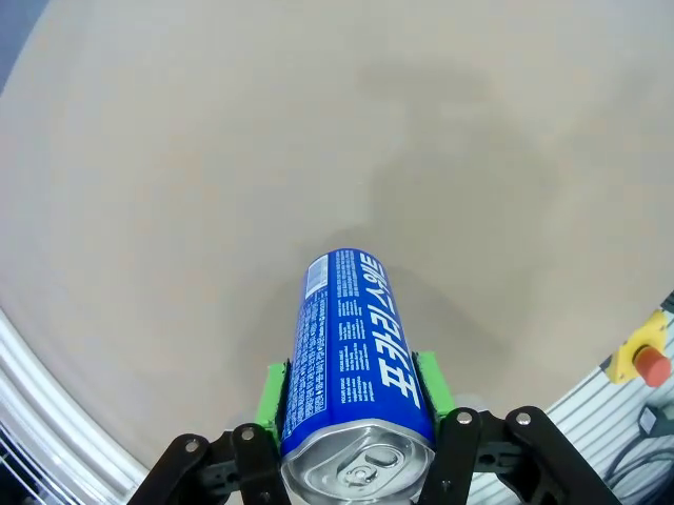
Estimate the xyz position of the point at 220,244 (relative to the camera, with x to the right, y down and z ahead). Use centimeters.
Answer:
(-8.4, -1.0, 26.6)

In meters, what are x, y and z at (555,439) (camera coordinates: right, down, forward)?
(0.065, 0.054, 0.093)

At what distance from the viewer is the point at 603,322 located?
24.8cm

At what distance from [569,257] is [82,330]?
1.393ft

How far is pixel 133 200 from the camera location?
0.867ft

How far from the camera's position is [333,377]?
12.2 cm

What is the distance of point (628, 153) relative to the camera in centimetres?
21.0

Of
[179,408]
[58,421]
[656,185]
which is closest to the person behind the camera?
[656,185]

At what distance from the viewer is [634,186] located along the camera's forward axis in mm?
215

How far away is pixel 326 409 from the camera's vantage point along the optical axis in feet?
0.359

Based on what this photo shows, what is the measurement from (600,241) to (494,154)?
0.343 feet

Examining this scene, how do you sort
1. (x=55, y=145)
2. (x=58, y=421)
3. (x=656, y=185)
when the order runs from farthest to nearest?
(x=58, y=421), (x=55, y=145), (x=656, y=185)

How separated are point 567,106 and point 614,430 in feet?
1.633

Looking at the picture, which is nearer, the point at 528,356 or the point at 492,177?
the point at 492,177

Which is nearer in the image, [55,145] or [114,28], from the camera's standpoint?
[114,28]

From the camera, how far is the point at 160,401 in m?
0.320

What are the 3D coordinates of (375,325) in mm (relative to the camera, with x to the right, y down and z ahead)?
(15, 26, 149)

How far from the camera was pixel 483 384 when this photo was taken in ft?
0.897

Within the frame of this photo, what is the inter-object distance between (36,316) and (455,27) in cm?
46.4

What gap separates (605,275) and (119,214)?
377 mm

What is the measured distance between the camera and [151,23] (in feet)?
0.733

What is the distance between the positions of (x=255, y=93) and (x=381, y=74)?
0.083m
